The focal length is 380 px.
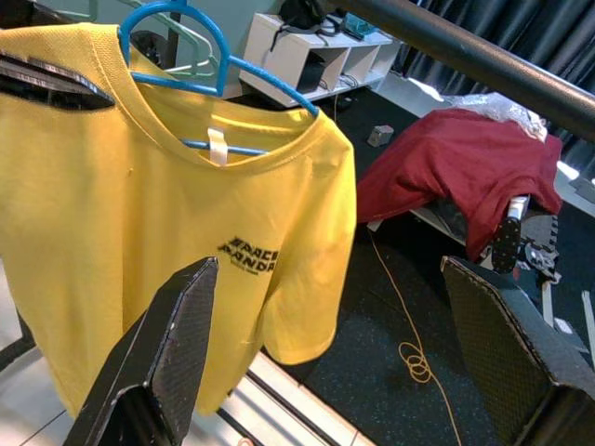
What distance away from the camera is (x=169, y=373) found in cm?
7.4

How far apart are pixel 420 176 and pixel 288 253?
982mm

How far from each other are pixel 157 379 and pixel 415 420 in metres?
1.169

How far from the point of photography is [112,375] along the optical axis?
0.069 m

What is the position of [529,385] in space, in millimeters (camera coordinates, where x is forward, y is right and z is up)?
(70, 43, -31)

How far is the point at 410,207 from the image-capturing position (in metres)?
1.331

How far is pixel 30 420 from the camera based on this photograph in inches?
30.48

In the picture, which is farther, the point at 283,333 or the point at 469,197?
the point at 469,197

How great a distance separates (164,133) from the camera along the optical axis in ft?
0.988

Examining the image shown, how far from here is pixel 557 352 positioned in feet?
0.231

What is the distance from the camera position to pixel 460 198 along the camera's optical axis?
4.000ft

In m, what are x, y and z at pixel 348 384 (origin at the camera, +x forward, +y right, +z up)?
(1.065, 0.143, -0.465)

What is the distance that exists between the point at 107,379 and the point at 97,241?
1.032ft

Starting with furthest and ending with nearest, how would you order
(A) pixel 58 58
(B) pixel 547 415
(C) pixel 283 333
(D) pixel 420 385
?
(D) pixel 420 385, (C) pixel 283 333, (A) pixel 58 58, (B) pixel 547 415

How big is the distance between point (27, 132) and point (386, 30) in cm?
27.0

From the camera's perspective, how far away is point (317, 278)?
40.0cm

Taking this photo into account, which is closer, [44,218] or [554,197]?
[44,218]

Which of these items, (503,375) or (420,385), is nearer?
(503,375)

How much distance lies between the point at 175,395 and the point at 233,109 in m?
0.271

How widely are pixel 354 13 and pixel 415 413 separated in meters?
1.134

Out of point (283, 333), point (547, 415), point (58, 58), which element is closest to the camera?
point (547, 415)

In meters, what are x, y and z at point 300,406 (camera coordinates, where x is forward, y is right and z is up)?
(0.975, 0.009, -0.484)

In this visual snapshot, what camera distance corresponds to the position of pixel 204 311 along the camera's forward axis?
99mm
